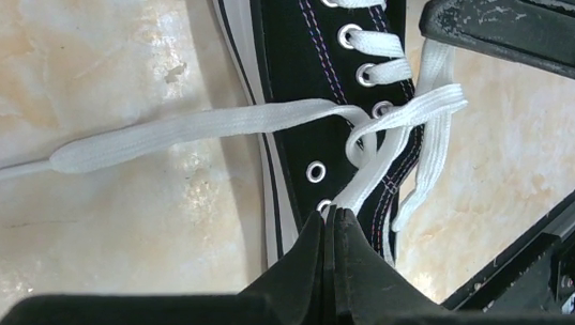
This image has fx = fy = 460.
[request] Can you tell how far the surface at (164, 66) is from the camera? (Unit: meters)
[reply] 0.171 meters
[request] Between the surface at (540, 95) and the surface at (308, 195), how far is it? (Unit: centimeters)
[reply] 28.1 centimeters
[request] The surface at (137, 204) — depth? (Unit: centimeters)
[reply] 17.6 centimeters
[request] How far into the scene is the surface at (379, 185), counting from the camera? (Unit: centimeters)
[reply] 19.2 centimeters
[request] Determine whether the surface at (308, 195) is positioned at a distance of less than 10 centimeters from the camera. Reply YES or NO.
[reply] NO
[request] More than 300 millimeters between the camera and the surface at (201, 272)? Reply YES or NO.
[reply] NO
